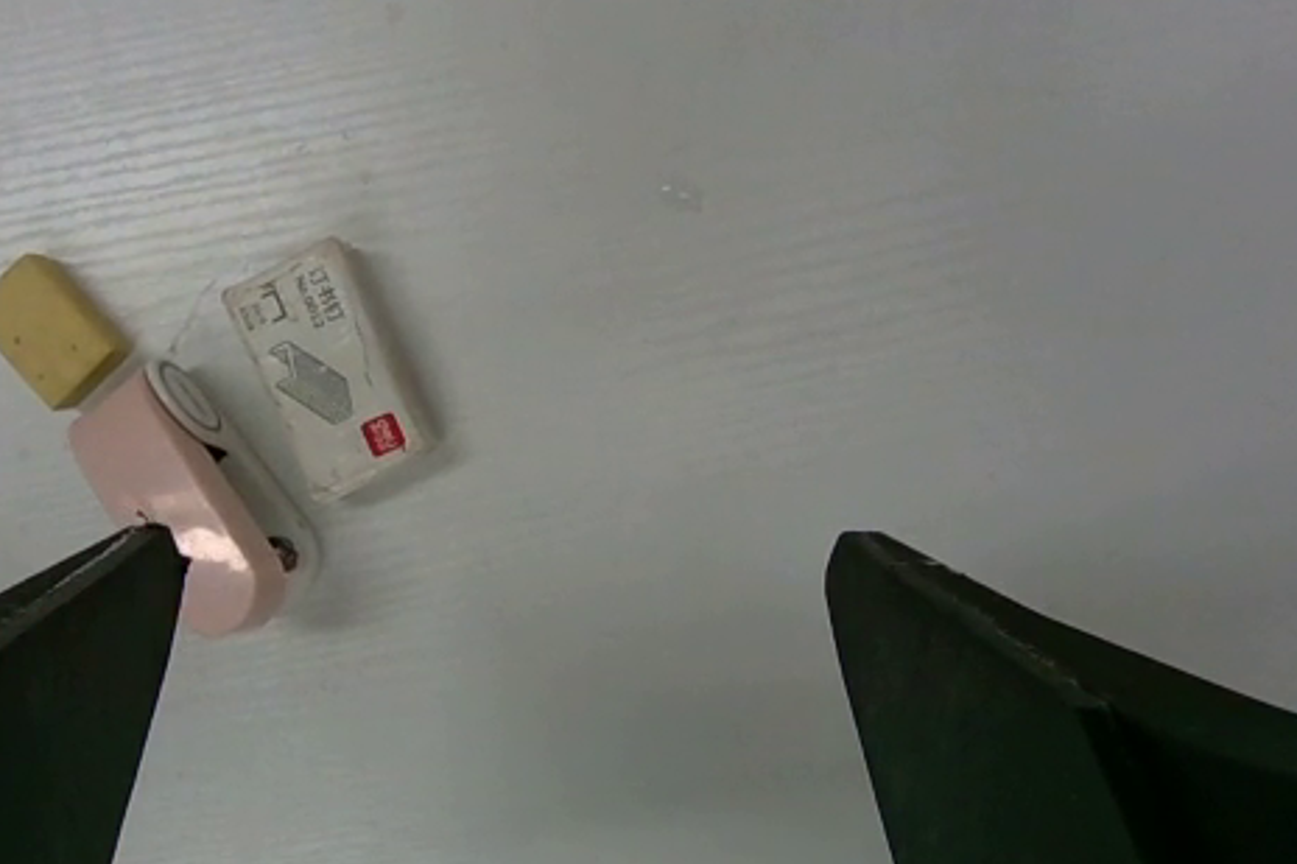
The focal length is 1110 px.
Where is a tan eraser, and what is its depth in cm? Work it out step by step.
Position in the image: (51, 325)
Edge pixels: (13, 364), (88, 297)
Apparent span = √((88 - 13)² + (364 - 297)²) = 101 px
True span ≈ 2.4 cm
Distance from the camera = focal length × true span / apparent span = 1110 × 2.4 / 101 = 26.4 cm
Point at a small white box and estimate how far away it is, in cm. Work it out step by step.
Position in the image: (331, 373)
Edge pixels: (281, 264), (379, 474)
Apparent span = √((379 - 281)² + (474 - 264)²) = 232 px
True span ≈ 5.3 cm
Distance from the camera = focal length × true span / apparent span = 1110 × 5.3 / 232 = 25.4 cm
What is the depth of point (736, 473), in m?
0.26
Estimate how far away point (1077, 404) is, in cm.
25.2
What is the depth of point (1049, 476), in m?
0.25
